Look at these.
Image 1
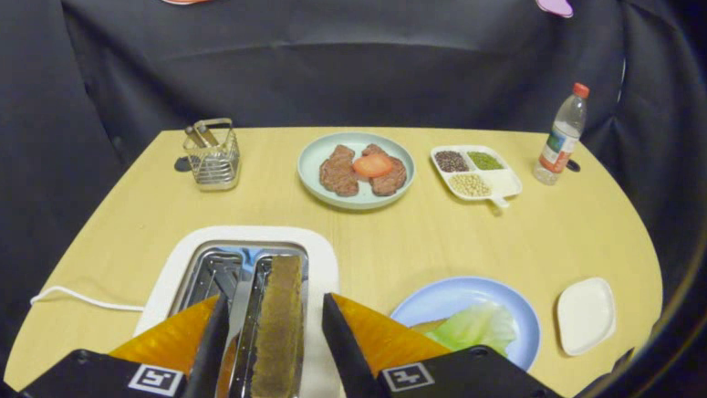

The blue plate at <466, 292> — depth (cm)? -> about 33.0 centimetres
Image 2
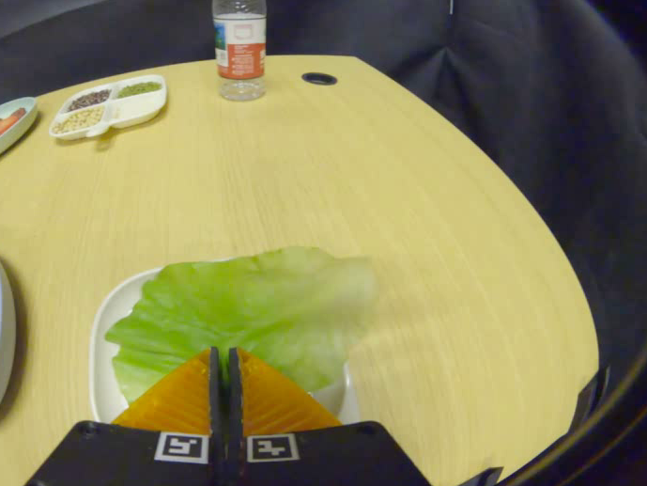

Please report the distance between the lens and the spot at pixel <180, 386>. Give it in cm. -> about 9.7 centimetres
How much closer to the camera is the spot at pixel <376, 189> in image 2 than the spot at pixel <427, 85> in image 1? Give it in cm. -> 44.0 centimetres
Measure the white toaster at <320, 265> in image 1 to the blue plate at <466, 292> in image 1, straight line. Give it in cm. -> about 23.6 centimetres
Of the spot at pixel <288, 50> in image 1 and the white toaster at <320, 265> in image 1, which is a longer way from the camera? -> the spot at pixel <288, 50> in image 1
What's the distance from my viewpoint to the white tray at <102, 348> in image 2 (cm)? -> about 13.4 centimetres
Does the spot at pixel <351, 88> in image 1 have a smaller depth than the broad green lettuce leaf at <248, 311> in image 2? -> no
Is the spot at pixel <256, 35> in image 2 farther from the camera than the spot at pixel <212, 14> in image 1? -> no
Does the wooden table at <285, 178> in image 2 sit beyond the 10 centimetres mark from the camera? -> yes
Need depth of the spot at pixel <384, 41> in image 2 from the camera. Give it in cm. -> about 63.3 centimetres
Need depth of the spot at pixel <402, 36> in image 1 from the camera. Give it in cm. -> about 62.3 centimetres
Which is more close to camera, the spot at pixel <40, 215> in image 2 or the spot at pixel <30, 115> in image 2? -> the spot at pixel <40, 215> in image 2
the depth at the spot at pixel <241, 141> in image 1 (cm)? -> about 60.3 centimetres
